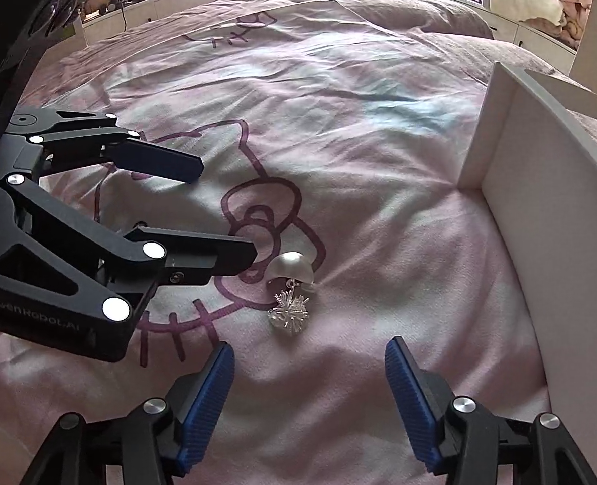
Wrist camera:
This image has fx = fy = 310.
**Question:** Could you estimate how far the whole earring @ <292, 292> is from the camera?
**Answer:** I'd estimate 15.3 cm.

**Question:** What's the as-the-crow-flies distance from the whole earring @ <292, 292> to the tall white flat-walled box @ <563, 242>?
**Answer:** Roughly 13.9 cm.

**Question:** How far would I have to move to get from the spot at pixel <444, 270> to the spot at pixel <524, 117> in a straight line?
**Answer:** Approximately 9.9 cm.

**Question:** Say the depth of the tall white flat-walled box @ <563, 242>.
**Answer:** That's 10.5 cm.

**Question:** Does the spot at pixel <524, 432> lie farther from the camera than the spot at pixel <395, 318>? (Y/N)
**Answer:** N

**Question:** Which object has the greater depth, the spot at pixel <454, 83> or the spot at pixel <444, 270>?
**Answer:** It would be the spot at pixel <454, 83>.

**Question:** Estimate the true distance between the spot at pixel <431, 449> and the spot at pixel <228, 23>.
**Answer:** Estimated: 44.6 cm.

